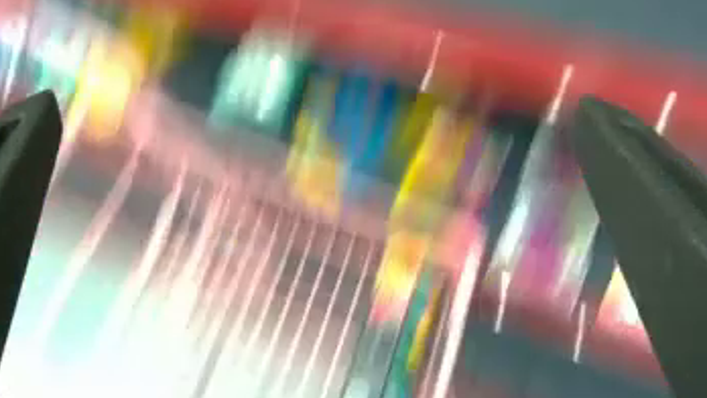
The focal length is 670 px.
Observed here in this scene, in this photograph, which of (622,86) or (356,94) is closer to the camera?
(622,86)

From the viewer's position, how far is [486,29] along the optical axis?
520 mm

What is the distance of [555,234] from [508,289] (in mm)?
89

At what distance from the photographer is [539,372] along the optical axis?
1.186m

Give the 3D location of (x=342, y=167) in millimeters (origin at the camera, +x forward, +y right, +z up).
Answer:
(924, -17, 44)

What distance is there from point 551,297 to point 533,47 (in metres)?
0.402

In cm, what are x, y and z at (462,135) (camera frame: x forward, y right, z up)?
(94.0, 14.8, 8.9)

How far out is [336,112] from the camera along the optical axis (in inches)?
37.75

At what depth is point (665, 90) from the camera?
0.480m

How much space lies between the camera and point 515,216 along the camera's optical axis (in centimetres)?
86.4

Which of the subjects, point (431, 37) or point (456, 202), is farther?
point (456, 202)

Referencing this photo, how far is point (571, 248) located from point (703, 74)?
39.0 centimetres

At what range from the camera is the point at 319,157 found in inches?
37.06

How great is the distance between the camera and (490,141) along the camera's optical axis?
934mm

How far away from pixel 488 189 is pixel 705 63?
1.420ft

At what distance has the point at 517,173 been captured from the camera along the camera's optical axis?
914 mm

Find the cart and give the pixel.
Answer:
(293, 297)
